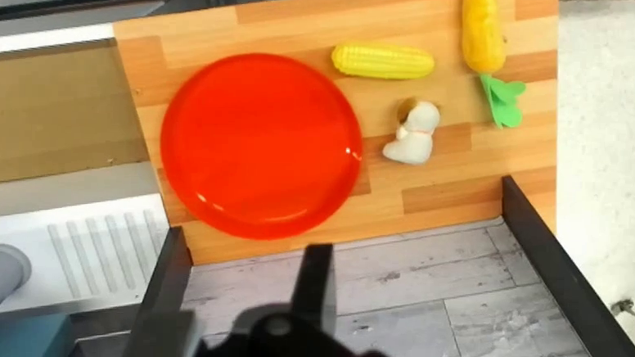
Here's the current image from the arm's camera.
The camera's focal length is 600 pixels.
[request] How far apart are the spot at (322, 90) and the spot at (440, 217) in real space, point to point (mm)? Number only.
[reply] 179
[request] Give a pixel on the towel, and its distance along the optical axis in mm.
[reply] Not in frame
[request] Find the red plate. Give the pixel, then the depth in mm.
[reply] (262, 146), 584 millimeters
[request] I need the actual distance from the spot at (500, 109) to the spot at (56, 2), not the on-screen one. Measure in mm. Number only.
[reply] 870
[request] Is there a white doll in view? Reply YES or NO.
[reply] YES
